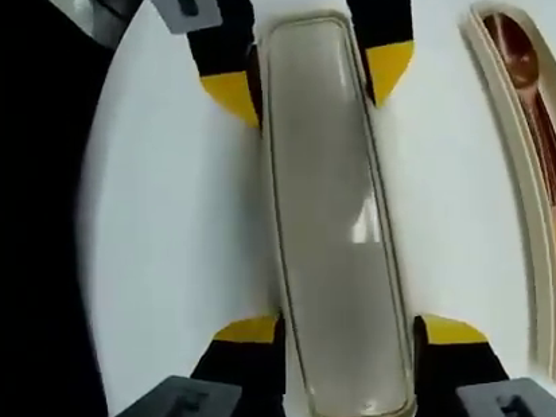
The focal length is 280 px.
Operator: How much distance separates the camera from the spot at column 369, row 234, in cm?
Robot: Roughly 12.2 centimetres.
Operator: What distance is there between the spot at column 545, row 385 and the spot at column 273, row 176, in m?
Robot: It comes to 0.194 metres.
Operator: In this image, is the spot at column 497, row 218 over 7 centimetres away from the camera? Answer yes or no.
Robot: Yes.
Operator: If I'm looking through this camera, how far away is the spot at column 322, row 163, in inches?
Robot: I'd estimate 5.2 inches.
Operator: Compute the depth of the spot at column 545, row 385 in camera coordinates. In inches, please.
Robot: I'd say 3.1 inches.
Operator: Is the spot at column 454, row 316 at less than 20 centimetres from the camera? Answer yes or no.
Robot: Yes.
